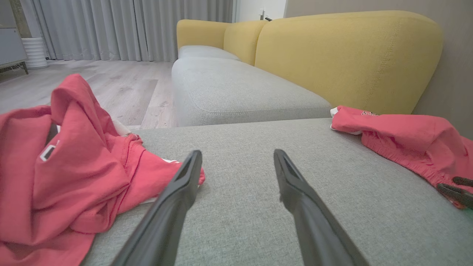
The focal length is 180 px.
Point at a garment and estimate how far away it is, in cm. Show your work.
Location: (418, 140)
Endpoints: (396, 162), (423, 115)
Apparent size = sqrt((423 - 396)**2 + (162 - 115)**2) = 54 px
Actual size ~ 8.2 cm
Distance = focal length * actual size / apparent size = 180 * 8.2 / 54 = 27.3 cm
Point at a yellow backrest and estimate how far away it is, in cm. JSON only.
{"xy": [360, 56], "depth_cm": 63.2}
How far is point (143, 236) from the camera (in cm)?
5.5
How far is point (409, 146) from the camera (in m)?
0.264
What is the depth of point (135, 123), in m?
1.110
